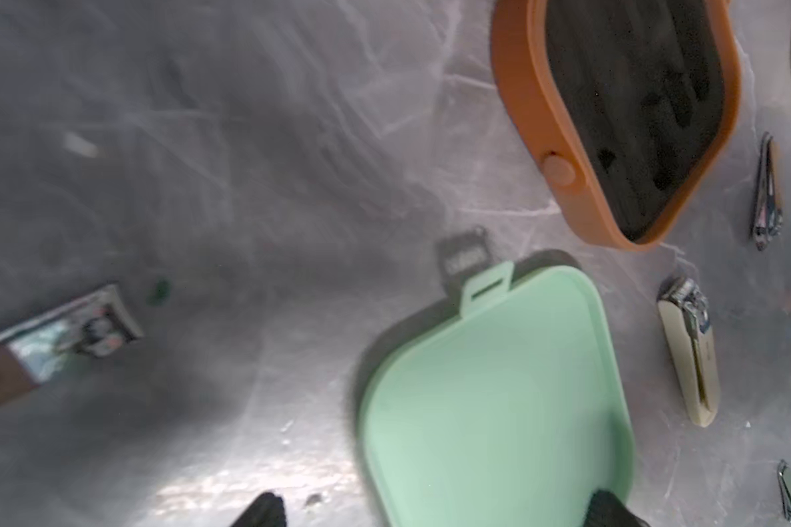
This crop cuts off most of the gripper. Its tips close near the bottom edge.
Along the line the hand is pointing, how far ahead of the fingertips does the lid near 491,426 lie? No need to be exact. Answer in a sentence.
The lid near 491,426 lies ahead of the gripper tips, along the gripper axis, by 6 centimetres.
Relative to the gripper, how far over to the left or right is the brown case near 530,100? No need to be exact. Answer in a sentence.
The lateral shift required before the jaws line up with the brown case near 530,100 is 3 centimetres to the right.
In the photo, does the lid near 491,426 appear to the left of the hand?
no
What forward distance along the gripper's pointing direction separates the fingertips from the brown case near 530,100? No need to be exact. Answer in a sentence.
The fingertips would come level with the brown case near 530,100 after a forward move of 9 centimetres.
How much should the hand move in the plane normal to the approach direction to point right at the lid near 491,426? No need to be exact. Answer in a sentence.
In the gripper frame, pointing the fingers straight at the lid near 491,426 calls for a shift of 2 centimetres to the right and 4 centimetres down.
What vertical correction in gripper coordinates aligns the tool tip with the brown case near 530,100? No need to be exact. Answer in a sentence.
For the arm to point straight at the brown case near 530,100, its up/down shift in the gripper's frame is 7 centimetres up.
